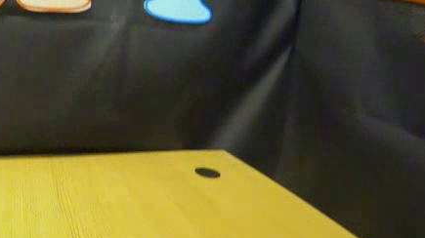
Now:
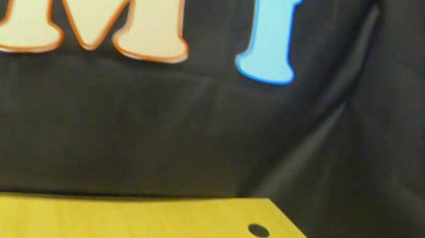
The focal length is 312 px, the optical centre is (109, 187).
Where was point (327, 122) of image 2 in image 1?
[268, 61]
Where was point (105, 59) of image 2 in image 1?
[12, 15]
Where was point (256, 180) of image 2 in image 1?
[209, 132]
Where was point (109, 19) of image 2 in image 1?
out of view
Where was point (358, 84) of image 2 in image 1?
[292, 20]
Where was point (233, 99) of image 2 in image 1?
[148, 39]
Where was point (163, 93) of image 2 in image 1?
[74, 40]
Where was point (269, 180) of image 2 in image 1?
[224, 131]
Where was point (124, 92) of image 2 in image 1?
[33, 42]
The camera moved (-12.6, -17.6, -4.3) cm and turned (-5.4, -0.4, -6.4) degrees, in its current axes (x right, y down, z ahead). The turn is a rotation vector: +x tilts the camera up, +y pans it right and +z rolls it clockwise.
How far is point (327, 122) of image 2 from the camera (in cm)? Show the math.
In image 1: (268, 61)
Lens distortion: too large to triangulate
Depth by eye ≈ 64.9 cm
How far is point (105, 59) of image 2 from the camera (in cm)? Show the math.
In image 1: (12, 15)
Lens distortion: too large to triangulate
Depth by eye ≈ 47.7 cm
